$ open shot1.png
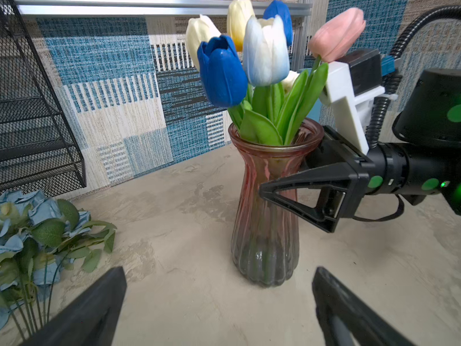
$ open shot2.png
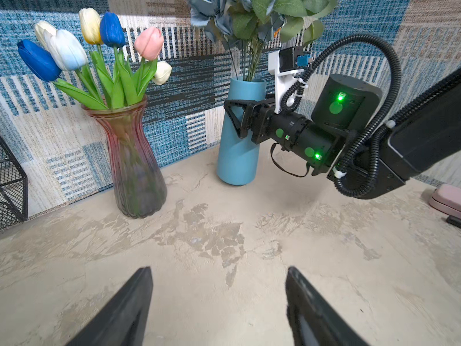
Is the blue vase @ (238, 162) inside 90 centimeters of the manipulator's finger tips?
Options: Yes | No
Yes
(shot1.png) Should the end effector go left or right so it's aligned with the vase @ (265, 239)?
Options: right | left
right
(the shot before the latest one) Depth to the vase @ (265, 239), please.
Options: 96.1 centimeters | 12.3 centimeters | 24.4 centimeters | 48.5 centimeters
24.4 centimeters
